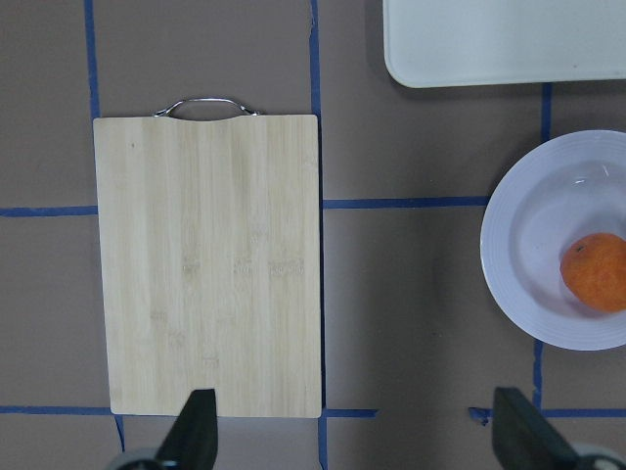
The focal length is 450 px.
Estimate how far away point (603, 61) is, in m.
0.462
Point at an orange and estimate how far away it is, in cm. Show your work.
Pixel: (594, 261)
Edge pixels: (593, 234), (593, 307)
Apparent span = 307 - 234 = 73 px
Physical span ≈ 7.3 cm
Distance from the camera = focal length × physical span / apparent span = 450 × 7.3 / 73 = 45.0 cm
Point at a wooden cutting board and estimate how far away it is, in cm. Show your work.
Pixel: (209, 205)
Edge pixels: (102, 269), (319, 265)
Apparent span = √((319 - 102)² + (269 - 265)²) = 217 px
Physical span ≈ 24.0 cm
Distance from the camera = focal length × physical span / apparent span = 450 × 24.0 / 217 = 49.8 cm
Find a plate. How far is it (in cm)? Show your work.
Pixel: (561, 195)
Edge pixels: (553, 139), (553, 345)
Apparent span = 345 - 139 = 206 px
Physical span ≈ 20.9 cm
Distance from the camera = focal length × physical span / apparent span = 450 × 20.9 / 206 = 45.7 cm
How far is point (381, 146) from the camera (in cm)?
48.3
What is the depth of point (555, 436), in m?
0.115
